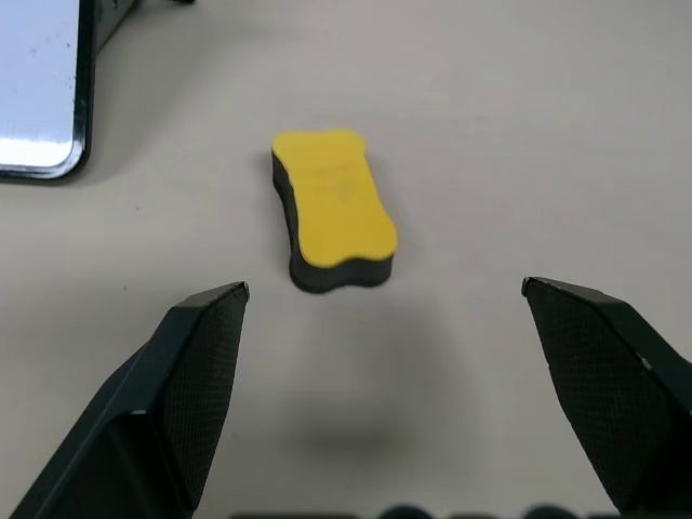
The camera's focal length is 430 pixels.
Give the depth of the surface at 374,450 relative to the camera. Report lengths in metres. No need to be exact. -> 0.12
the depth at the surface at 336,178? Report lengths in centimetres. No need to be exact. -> 16
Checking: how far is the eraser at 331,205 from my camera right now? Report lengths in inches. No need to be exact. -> 6
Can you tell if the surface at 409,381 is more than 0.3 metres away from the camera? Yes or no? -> no
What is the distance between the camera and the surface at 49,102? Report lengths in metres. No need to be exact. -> 0.16
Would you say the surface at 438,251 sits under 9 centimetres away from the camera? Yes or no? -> no
